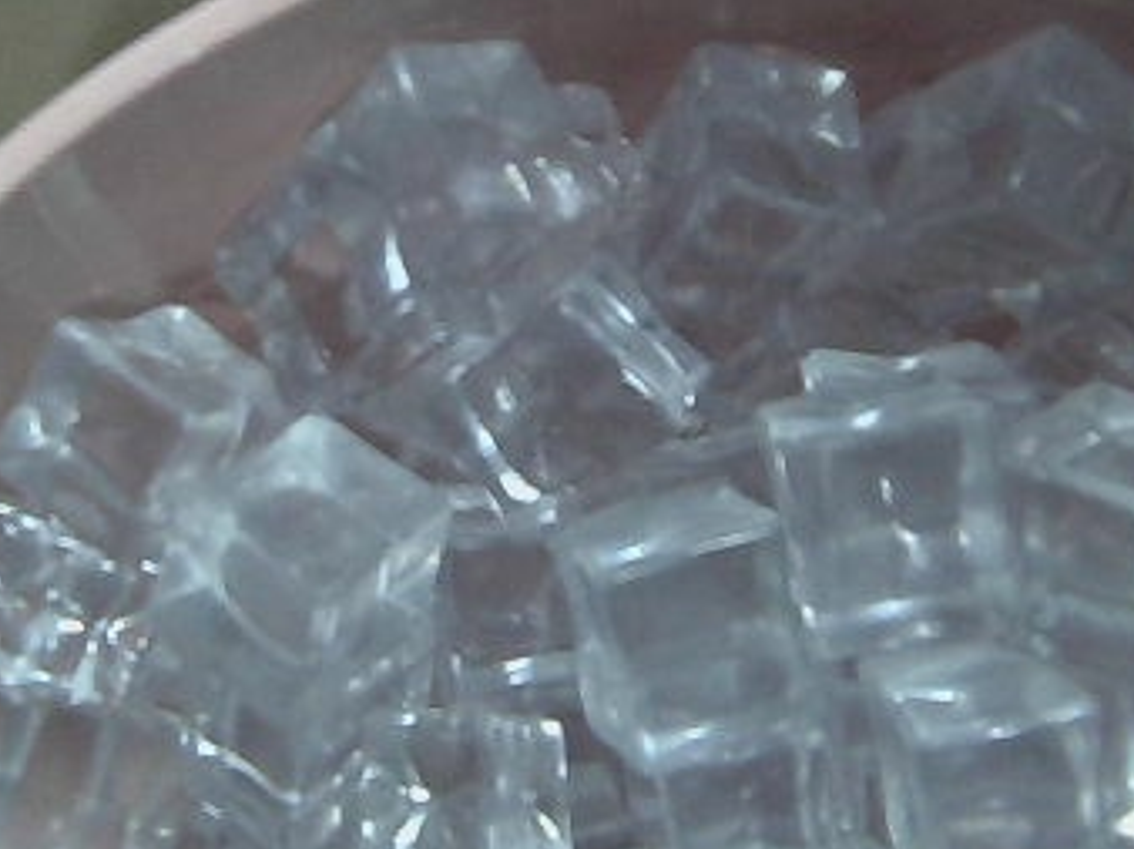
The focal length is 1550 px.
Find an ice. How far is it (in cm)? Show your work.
Position in the image: (984, 729)
Opposite edges: (888, 805), (1097, 775)
Apparent span = √((1097 − 888)² + (805 − 775)²) = 211 px
True span ≈ 2.2 cm
Depth = focal length × true span / apparent span = 1550 × 2.2 / 211 = 16.2 cm
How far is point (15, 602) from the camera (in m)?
0.17
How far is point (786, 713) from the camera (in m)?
0.17
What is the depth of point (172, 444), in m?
0.17
